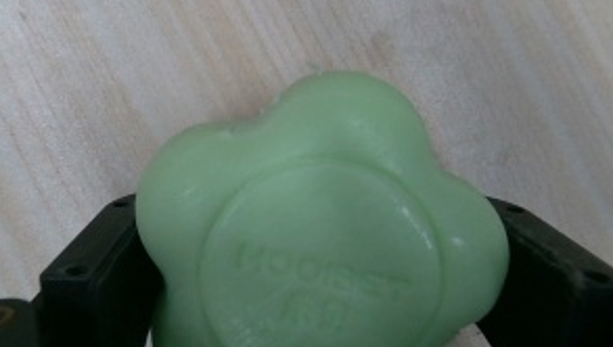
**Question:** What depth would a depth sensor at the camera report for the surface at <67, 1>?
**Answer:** 9.6 centimeters.

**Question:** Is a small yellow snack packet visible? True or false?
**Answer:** False.

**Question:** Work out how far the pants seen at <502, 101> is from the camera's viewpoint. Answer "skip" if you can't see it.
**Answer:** skip

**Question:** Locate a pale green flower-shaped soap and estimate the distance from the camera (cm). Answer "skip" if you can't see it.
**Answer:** <323, 253>, 6.6 centimeters

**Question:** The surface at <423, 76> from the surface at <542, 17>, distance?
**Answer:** 3.0 centimeters.

